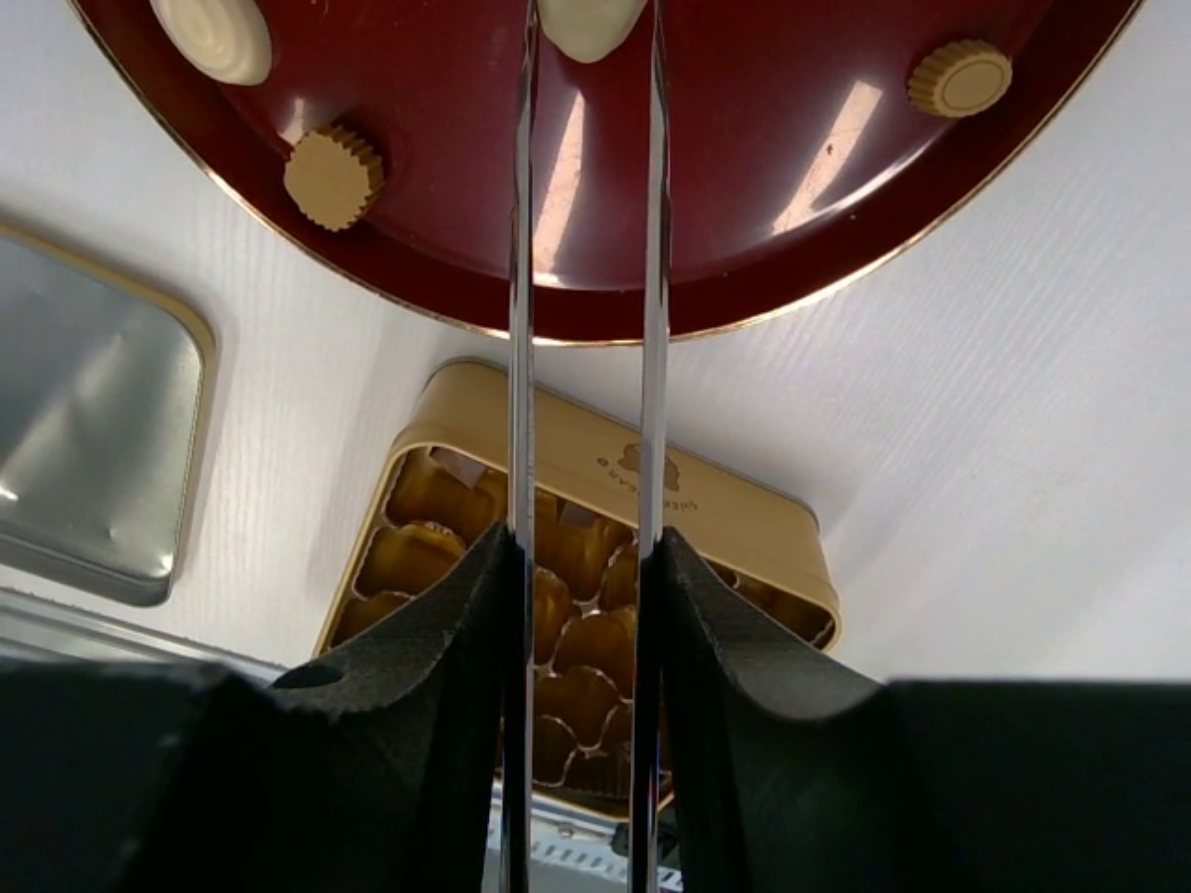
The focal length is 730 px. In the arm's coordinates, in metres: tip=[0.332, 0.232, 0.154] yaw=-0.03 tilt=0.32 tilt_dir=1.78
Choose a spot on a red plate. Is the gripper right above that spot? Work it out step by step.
Red plate: at (808, 168)
Where the gripper would land: (618, 310)
Gap right in the picture ≈ 0.060 m
Gap up in the picture ≈ 0.047 m
Picture right, in the arm's axes = (cos(yaw), sin(yaw)) = (cos(-0.03), sin(-0.03)) = (1.000, -0.030)
Picture up, in the arm's axes = (-sin(yaw), cos(yaw)) = (0.030, 1.000)
Move = gap right * picture right + gap up * picture up = 0.060 * (1.000, -0.030) + 0.047 * (0.030, 1.000) = (0.061, 0.045) m
Target = tip + move = (0.332, 0.232) + (0.061, 0.045) = (0.393, 0.277) m
Distance to move = sqrt(0.061^2 + 0.045^2) = 0.076 m
Lined up (within 0.02 m)? 0.076 >= 0.02, so no
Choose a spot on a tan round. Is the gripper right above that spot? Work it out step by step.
Tan round: at (332, 168)
Where the gripper would land: (618, 310)
Gap right in the picture ≈ -0.089 m
Gap up in the picture ≈ 0.047 m
Picture right, in the arm's axes = (cos(yaw), sin(yaw)) = (cos(-0.03), sin(-0.03)) = (1.000, -0.030)
Picture up, in the arm's axes = (-sin(yaw), cos(yaw)) = (0.030, 1.000)
Move = gap right * picture right + gap up * picture up = -0.089 * (1.000, -0.030) + 0.047 * (0.030, 1.000) = (-0.088, 0.050) m
Target = tip + move = (0.332, 0.232) + (-0.088, 0.050) = (0.244, 0.282) m
Distance to move = sqrt((-0.088)^2 + 0.050^2) = 0.101 m
Lined up (within 0.02 m)? 0.101 >= 0.02, so no
